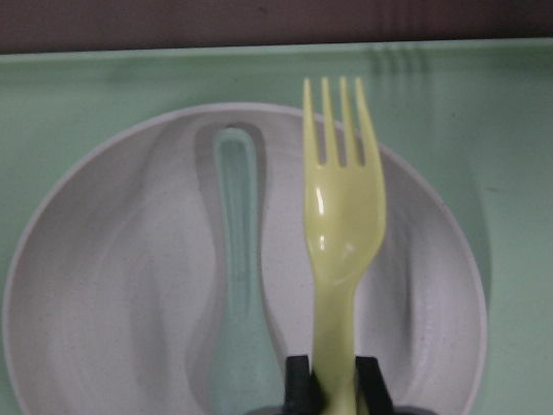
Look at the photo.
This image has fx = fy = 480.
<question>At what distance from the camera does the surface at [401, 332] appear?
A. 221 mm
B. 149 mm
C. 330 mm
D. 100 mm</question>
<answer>A</answer>
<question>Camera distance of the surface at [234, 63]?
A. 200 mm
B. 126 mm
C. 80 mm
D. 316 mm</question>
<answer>A</answer>
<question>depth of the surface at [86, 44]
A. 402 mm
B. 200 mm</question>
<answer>B</answer>
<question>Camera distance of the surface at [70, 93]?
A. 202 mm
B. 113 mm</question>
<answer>A</answer>
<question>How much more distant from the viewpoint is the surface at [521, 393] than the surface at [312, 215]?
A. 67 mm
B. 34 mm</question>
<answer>A</answer>
